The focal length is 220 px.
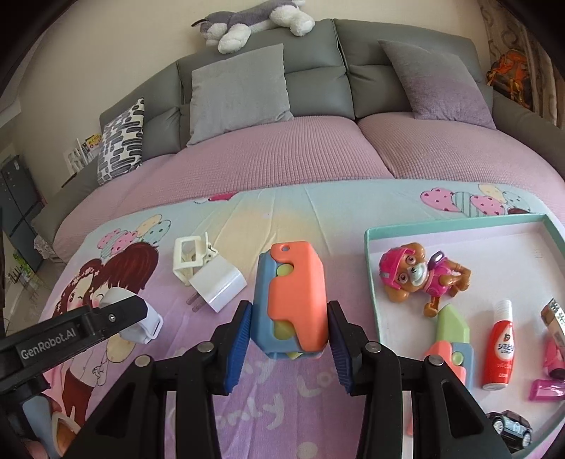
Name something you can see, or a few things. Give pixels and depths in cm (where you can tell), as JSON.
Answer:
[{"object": "teal-rimmed tray", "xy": [369, 268], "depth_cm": 15.6}, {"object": "orange-and-blue toy block", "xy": [292, 300], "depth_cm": 11.1}, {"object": "plush dog", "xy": [254, 25]}, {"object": "grey sofa", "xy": [317, 71], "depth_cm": 65.3}, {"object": "cream hair clip", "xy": [188, 261], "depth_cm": 21.5}, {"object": "red-and-white bottle", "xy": [499, 346]}]

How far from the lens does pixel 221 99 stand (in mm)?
621

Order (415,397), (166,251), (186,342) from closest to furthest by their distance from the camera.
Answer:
(415,397)
(186,342)
(166,251)

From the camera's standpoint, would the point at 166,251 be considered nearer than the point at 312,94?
Yes

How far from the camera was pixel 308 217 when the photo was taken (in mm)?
257

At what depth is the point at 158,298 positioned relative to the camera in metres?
0.215

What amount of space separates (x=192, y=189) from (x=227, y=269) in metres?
0.311

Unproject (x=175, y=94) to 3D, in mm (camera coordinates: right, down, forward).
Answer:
(-572, -796, 797)

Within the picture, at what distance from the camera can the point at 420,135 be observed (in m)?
0.407

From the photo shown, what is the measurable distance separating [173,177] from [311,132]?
1.269 feet

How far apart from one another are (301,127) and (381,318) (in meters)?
0.578

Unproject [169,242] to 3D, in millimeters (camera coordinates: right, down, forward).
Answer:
(-170, -10, 283)

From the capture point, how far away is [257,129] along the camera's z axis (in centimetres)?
61.2

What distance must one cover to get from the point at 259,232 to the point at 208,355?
19.3cm

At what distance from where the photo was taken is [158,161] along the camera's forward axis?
823 millimetres

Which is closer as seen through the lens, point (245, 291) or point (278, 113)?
point (245, 291)

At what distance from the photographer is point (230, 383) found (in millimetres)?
69

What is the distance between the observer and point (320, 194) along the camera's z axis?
28.8 cm
